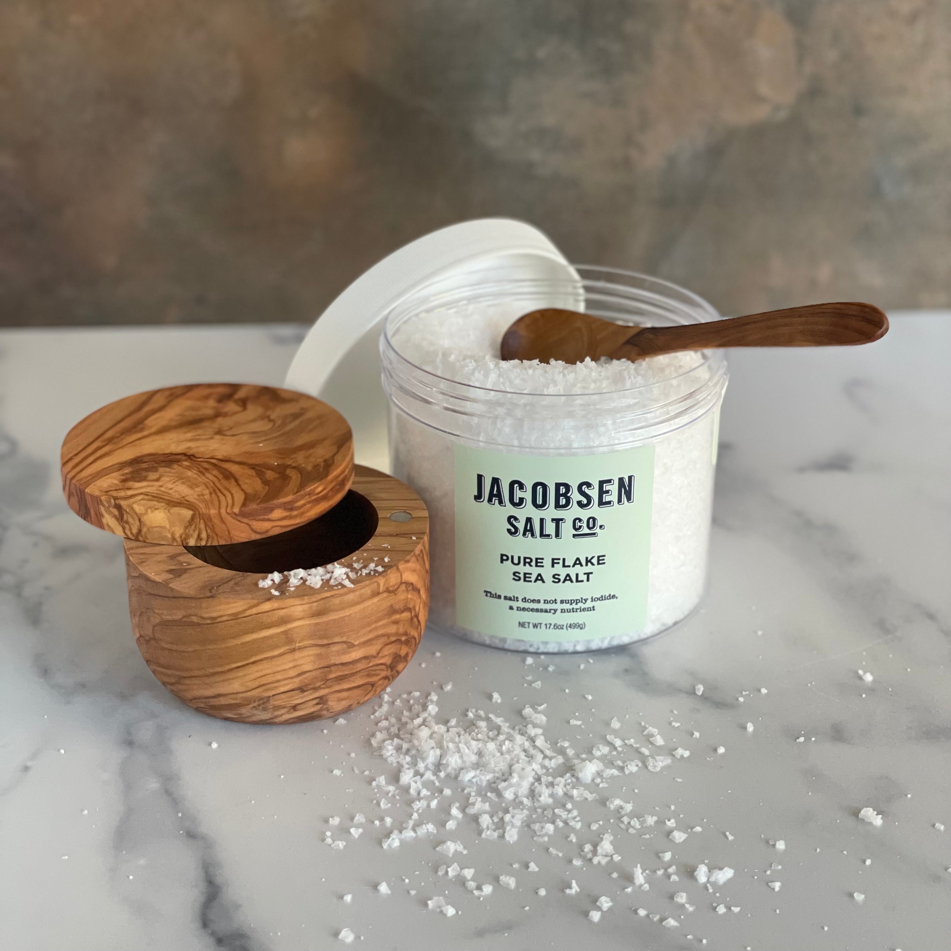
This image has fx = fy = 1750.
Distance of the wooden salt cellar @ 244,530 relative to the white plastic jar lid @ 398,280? 12.8 centimeters
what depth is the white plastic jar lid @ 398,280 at 60.3 centimeters
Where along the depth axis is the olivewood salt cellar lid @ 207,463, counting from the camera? 53.7 centimeters
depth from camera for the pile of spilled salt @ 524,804 50.9 centimeters
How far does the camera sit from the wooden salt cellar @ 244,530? 51.5 centimeters
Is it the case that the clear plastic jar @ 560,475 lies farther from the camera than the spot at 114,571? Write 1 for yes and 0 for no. 0
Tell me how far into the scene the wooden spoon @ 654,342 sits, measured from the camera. 56.6 centimeters
